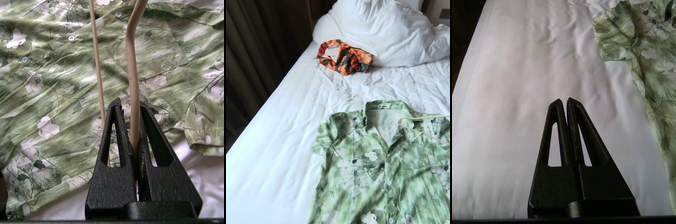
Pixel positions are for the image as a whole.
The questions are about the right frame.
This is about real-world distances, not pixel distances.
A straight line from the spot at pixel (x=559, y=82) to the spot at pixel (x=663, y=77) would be 0.222m long.
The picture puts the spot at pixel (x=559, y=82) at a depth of 0.423m.
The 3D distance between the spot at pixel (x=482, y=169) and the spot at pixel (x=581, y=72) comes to 0.288m.
